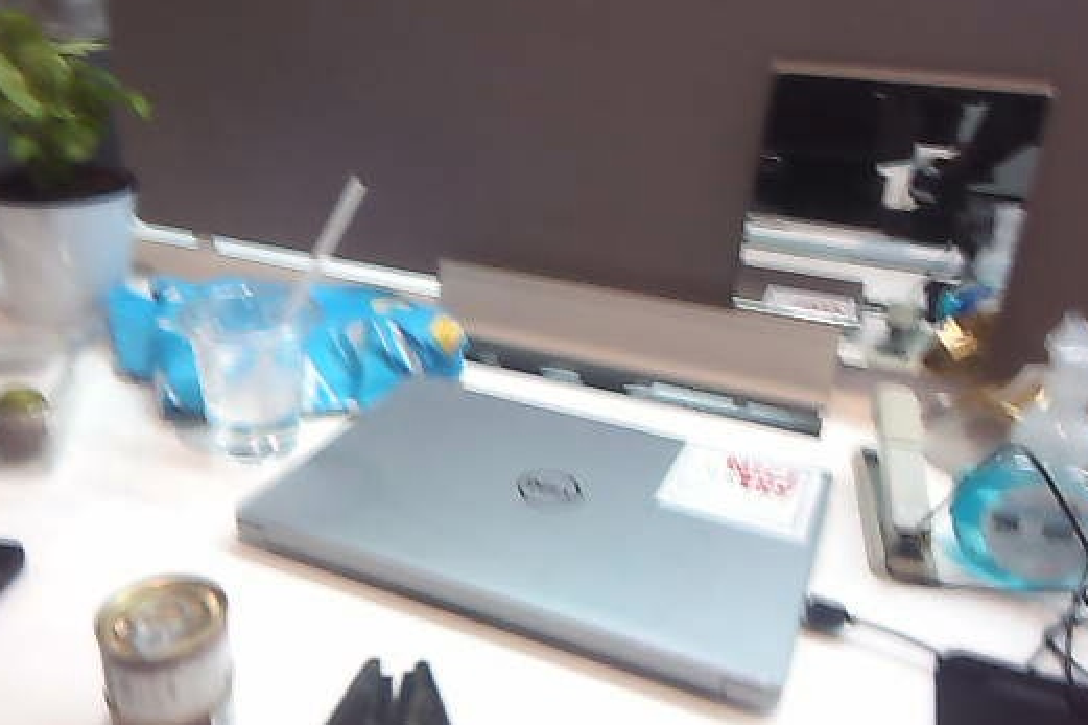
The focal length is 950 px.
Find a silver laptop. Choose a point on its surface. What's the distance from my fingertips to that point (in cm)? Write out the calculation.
Where the fingertips would meet: pixel (399, 701), depth: about 9.6 cm
Silver laptop: pixel (646, 552), depth: about 54.7 cm
Ahead = object depth - fingertip depth = 54.7 - 9.6 = 45.1 cm
Right of the fingertips: about 10.0 cm
Down from the fingertips: about 9.0 cm
Total distance = sqrt(ahead^2 + right^2 + down^2) = sqrt(45.1^2 + 10.0^2 + 9.0^2) = 47.1 cm
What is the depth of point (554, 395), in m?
0.778
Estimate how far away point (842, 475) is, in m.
0.679
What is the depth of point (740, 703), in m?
0.472
